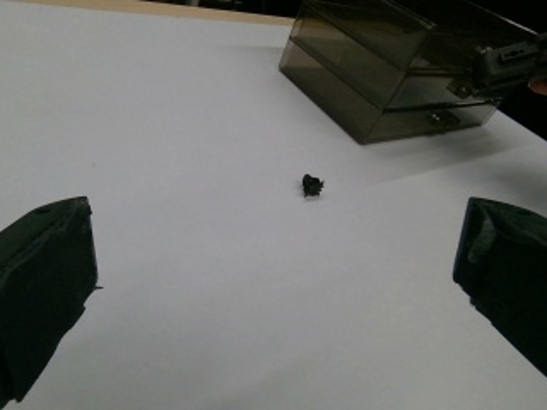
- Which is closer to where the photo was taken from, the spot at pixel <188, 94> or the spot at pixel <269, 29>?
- Of the spot at pixel <188, 94> and the spot at pixel <269, 29>, the one in front from the camera's view is the spot at pixel <188, 94>.
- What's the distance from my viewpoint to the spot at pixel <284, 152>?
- In camera coordinates, the spot at pixel <284, 152> has a depth of 11.1 inches.
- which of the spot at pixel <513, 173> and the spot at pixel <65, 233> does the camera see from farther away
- Seen from the camera, of the spot at pixel <513, 173> and the spot at pixel <65, 233> the further one is the spot at pixel <513, 173>.
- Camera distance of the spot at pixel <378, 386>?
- The distance from the camera to the spot at pixel <378, 386> is 6.8 inches.
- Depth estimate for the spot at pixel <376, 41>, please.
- From where the picture was taken, the spot at pixel <376, 41> is about 11.8 inches away.
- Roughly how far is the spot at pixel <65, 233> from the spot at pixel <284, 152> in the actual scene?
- The spot at pixel <65, 233> and the spot at pixel <284, 152> are 8.7 inches apart.
